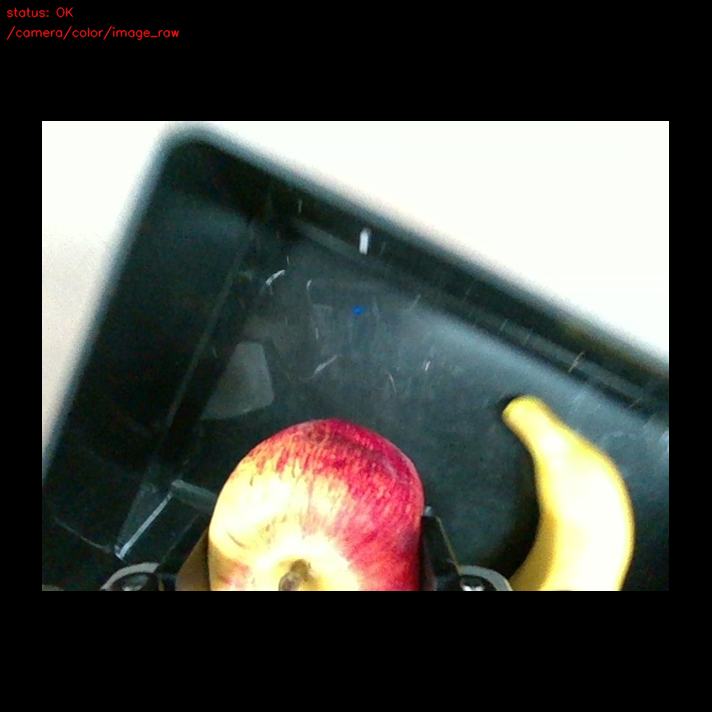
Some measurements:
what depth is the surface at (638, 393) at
24.5 centimeters
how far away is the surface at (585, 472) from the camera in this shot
22.2 centimeters
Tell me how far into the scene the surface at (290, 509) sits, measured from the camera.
12.5 centimeters
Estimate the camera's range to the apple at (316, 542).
12.4 centimeters
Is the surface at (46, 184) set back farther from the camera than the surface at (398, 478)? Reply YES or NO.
YES
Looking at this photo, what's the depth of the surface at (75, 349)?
25.6 centimeters
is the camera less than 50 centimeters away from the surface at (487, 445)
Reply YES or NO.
YES
